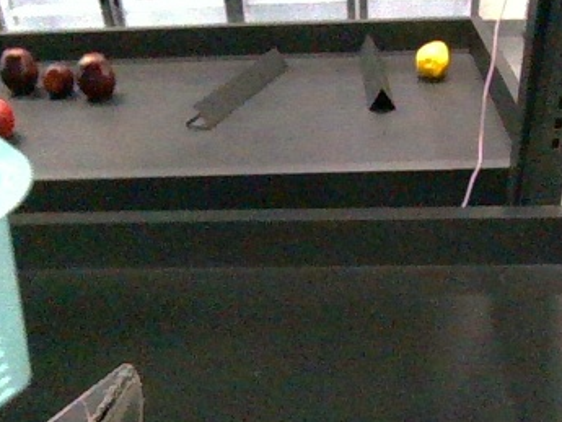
point column 90, row 105 distance from viewpoint: 4.4 feet
point column 473, row 331 distance from viewpoint: 2.2 feet
point column 518, row 354 distance from viewpoint: 2.1 feet
point column 30, row 46 distance from viewpoint: 5.2 feet
point column 18, row 98 distance from viewpoint: 4.6 feet
point column 383, row 83 distance from viewpoint: 4.0 feet
depth at point column 443, row 360: 2.1 feet
